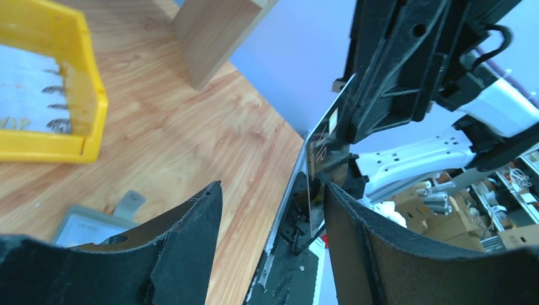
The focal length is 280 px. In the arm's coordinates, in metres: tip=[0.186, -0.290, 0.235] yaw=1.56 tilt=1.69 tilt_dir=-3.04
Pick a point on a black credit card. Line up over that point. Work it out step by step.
Black credit card: at (321, 158)
Going straight down, the gripper lands at: (118, 304)
Error right in the image ≈ 0.018 m
Error up in the image ≈ 0.018 m
Image right, in the arm's axes = (cos(yaw), sin(yaw)) = (cos(1.56), sin(1.56)) = (0.011, 1.000)
Image up, in the arm's axes = (-sin(yaw), cos(yaw)) = (-1.000, 0.011)
Move = error right × image right + error up × image up = 0.018 × (0.011, 1.000) + 0.018 × (-1.000, 0.011) = (-0.018, 0.018) m
Target = tip + move = (0.186, -0.290) + (-0.018, 0.018) = (0.168, -0.272) m
Distance to move = √((-0.018)² + 0.018²) = 0.025 m
Lined up before the move (within 0.02 m)? 0.025 ≥ 0.02, so no
